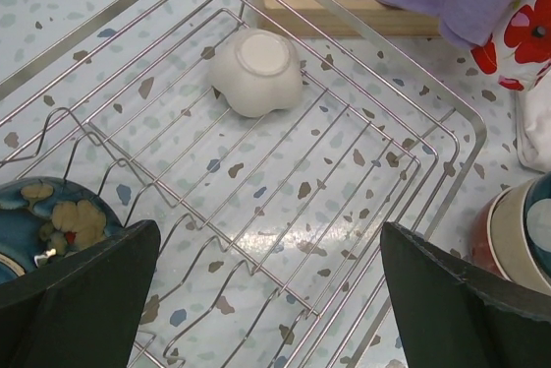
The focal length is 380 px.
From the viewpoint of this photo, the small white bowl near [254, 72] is 359 mm away.
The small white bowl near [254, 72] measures 92 mm across.
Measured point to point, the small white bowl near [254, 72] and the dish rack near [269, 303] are 215 mm apart.
